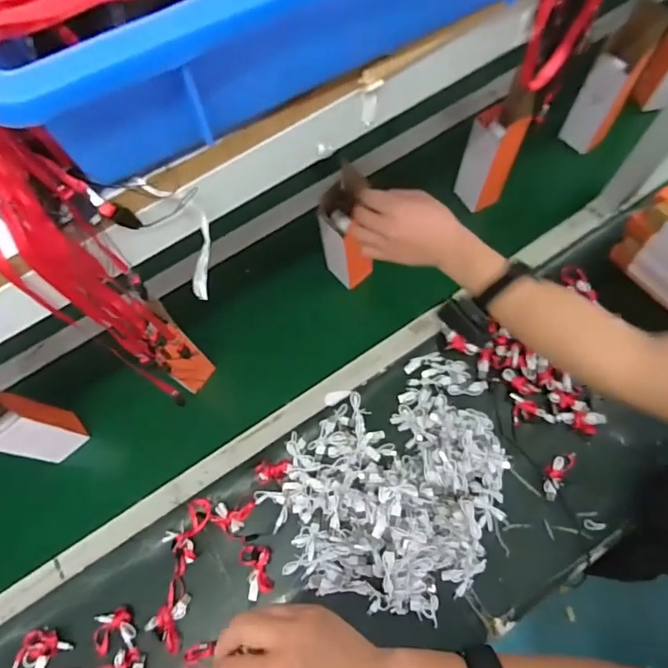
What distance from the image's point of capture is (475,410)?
74.5 cm

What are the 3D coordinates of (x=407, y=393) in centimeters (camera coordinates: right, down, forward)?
(12.2, 10.0, 77.7)

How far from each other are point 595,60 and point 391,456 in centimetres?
74.8

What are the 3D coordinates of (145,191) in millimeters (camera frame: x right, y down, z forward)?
(-111, -84, 283)

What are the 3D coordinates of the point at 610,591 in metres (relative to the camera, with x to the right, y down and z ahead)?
(0.818, 0.767, 1.368)

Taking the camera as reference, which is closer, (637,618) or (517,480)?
(517,480)

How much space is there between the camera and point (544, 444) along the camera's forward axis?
75.9cm

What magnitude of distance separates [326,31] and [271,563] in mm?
672

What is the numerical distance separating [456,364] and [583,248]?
34.3 centimetres

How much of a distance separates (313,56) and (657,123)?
70.5 cm

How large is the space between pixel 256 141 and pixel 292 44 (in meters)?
0.065

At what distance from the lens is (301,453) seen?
0.735 meters

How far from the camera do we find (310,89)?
0.293 metres

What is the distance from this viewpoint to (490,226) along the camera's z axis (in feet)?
3.490

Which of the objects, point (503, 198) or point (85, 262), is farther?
point (503, 198)

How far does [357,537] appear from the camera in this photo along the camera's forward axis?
0.668m

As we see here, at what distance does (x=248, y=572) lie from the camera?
0.691m

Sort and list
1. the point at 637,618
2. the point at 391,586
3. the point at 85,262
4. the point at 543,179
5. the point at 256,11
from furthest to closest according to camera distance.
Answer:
the point at 637,618 > the point at 543,179 > the point at 391,586 > the point at 85,262 > the point at 256,11

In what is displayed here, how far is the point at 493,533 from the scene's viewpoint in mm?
687

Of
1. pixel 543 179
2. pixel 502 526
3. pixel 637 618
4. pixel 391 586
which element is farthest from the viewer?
pixel 637 618

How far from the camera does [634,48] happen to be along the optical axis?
31.18 inches

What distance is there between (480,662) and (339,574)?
312 millimetres

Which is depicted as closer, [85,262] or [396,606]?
[85,262]
